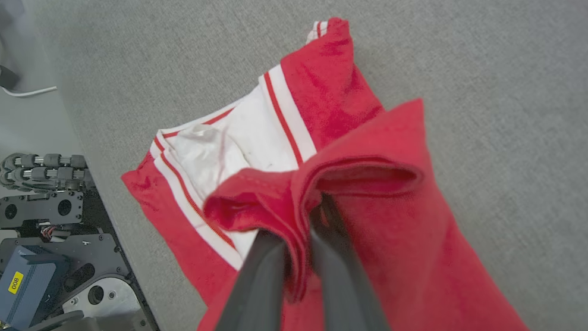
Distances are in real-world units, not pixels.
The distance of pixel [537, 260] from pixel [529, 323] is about 0.036 meters.
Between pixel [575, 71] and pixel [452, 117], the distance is 0.091 meters.
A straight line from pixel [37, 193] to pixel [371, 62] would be 0.548 meters long.
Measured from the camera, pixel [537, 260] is 0.162 meters away.
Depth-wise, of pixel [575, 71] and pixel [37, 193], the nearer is pixel [575, 71].
